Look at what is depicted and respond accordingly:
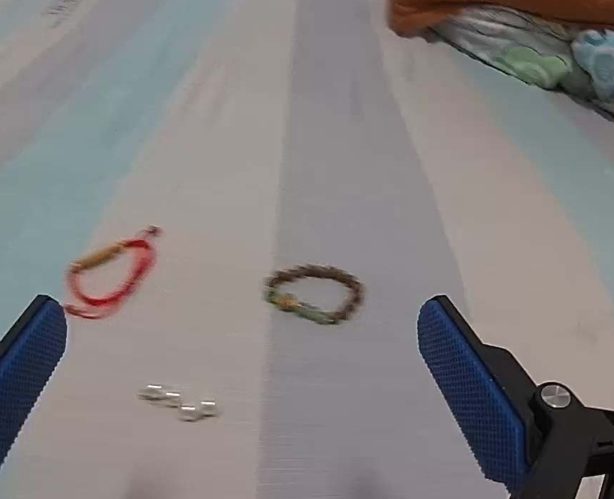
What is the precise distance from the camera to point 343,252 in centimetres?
34.6

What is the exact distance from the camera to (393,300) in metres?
0.32

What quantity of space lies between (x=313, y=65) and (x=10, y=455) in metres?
0.61

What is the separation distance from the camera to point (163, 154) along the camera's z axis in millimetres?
422

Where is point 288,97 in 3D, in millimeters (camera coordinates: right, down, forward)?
(-21, -191, 532)

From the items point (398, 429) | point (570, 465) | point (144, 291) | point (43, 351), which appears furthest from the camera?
point (144, 291)

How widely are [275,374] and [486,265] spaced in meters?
0.20

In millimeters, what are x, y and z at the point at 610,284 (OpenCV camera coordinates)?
(285, 44, 339)

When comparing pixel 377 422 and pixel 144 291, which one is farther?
pixel 144 291

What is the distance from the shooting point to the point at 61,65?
56.9 cm

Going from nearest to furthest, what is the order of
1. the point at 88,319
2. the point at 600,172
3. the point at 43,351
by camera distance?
the point at 43,351 → the point at 88,319 → the point at 600,172

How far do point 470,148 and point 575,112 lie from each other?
0.30 m

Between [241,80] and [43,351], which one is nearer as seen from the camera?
[43,351]

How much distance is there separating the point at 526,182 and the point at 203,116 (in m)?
0.38

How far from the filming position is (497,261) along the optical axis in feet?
1.16

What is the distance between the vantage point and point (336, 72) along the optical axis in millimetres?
604

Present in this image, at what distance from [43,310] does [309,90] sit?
518 mm

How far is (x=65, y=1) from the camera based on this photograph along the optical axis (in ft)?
2.48

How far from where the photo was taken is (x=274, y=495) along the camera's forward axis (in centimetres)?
21.7

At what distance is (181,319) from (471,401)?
0.23 metres

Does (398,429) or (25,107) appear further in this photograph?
(25,107)

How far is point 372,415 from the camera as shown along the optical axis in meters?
0.26

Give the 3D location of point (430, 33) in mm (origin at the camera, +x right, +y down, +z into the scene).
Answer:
(250, -403, 748)
